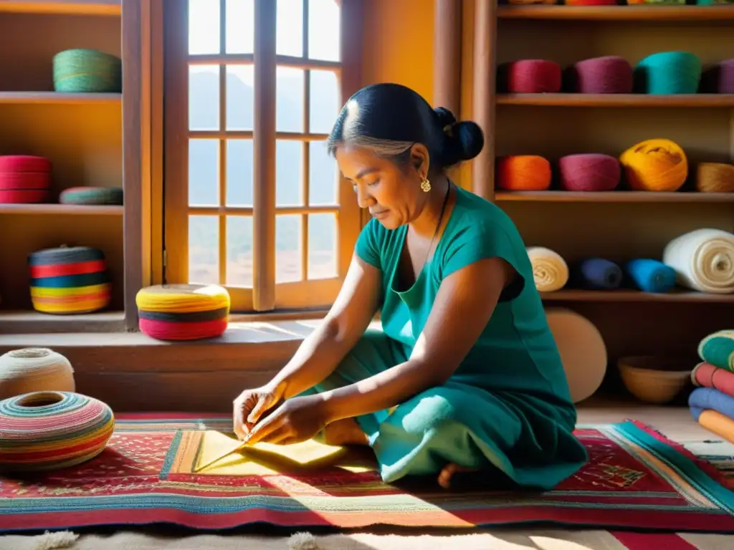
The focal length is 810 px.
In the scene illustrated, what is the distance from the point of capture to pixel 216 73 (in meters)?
3.63

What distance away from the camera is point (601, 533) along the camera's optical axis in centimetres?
202

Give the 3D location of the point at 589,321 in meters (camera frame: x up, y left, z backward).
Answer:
(-0.21, -1.01, -3.67)

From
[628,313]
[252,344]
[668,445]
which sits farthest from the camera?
[628,313]

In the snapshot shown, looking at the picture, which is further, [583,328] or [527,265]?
[583,328]

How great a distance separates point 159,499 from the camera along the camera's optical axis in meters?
2.12

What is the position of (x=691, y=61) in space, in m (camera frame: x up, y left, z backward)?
(0.91, -1.37, -3.45)

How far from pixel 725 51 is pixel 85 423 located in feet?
10.4

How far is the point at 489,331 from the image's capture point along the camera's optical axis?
2.40m

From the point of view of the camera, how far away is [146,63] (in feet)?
11.3

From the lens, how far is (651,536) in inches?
79.0

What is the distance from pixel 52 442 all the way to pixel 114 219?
1624mm

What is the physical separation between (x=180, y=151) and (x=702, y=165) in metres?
2.28

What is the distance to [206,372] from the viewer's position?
3.25m

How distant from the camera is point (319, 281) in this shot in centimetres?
383

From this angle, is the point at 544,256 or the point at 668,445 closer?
the point at 668,445

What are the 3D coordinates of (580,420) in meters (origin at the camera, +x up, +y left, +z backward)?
(-0.56, -0.82, -3.13)

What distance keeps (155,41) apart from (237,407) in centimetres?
190

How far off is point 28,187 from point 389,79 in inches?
65.7

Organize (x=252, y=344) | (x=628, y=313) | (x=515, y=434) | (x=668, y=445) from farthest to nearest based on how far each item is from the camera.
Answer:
(x=628, y=313), (x=252, y=344), (x=668, y=445), (x=515, y=434)

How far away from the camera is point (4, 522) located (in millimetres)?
1998

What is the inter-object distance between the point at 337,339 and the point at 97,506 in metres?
0.87
